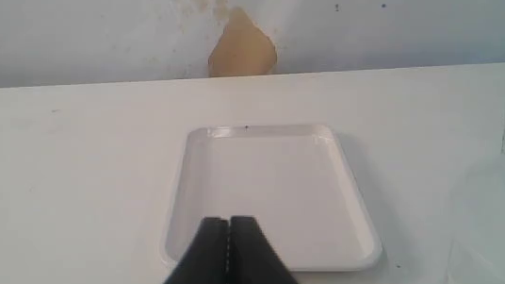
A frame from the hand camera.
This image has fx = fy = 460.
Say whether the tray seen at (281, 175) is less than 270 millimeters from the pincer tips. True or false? False.
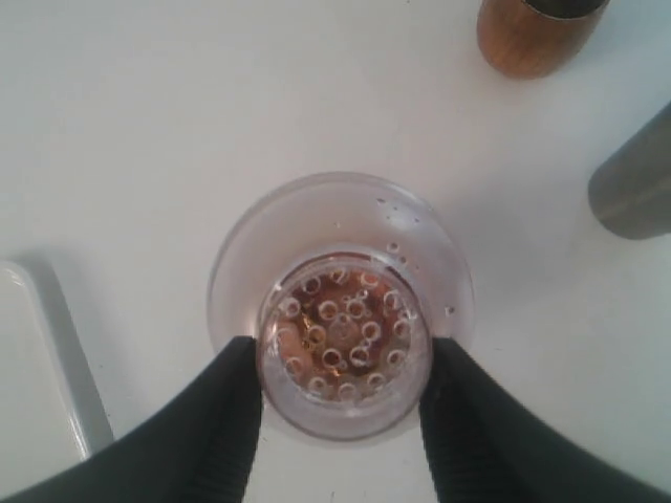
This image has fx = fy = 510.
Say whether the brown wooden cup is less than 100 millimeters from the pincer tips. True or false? False.
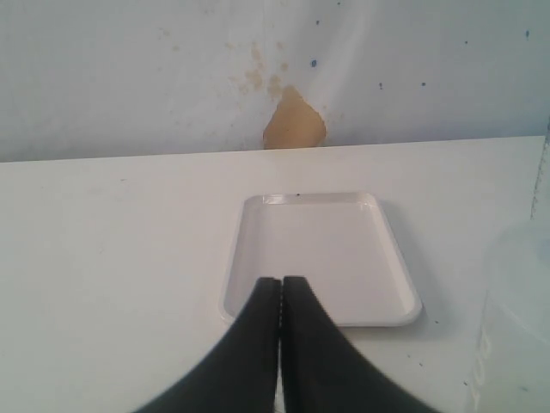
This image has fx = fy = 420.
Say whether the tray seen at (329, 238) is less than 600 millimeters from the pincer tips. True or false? True.
